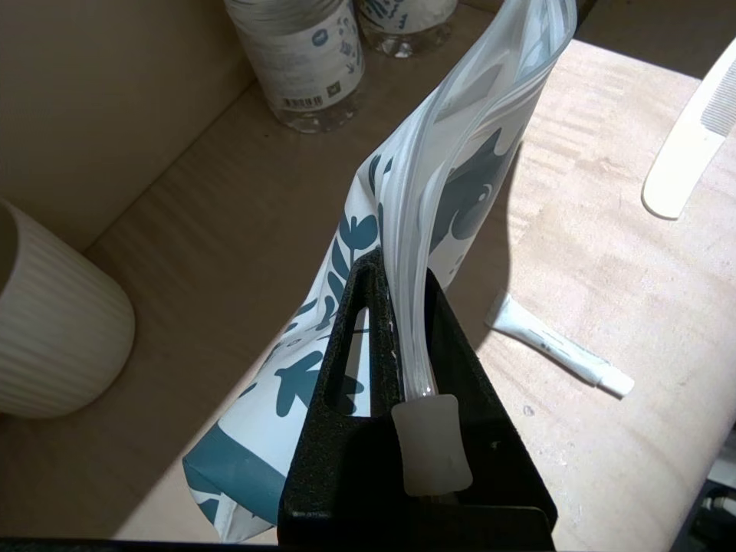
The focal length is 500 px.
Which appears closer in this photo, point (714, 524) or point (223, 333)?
point (223, 333)

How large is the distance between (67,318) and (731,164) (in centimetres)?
35.4

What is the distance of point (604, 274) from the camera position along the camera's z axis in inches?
10.33

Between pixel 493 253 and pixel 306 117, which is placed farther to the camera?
pixel 306 117

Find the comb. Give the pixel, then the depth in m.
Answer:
[716, 114], 0.293 m

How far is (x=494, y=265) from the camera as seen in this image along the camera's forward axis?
0.273 m

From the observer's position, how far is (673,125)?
0.964ft

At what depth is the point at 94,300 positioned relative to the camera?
0.817 feet

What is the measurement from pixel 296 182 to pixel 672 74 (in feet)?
0.791

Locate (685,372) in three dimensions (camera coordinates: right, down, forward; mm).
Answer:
(148, 45, 236)

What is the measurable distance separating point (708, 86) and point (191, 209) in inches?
12.82

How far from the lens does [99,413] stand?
0.268 m

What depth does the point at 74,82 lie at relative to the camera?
25.9cm

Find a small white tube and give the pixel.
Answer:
(558, 349)

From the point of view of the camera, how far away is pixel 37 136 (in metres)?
0.257

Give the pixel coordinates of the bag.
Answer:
(462, 153)

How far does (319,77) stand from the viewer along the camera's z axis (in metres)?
0.291

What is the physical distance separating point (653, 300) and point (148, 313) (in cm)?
27.7

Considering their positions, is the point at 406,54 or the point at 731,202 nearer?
the point at 731,202

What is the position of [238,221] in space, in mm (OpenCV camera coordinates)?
(-82, -34, 313)
